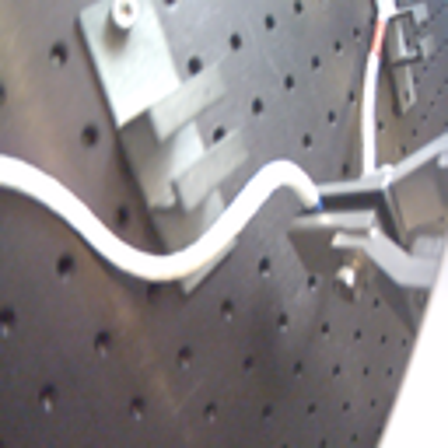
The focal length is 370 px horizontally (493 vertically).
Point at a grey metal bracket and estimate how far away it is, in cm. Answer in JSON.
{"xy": [155, 113], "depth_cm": 10.3}
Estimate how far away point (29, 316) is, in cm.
10.7
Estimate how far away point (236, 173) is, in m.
0.15
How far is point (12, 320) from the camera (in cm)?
10.9
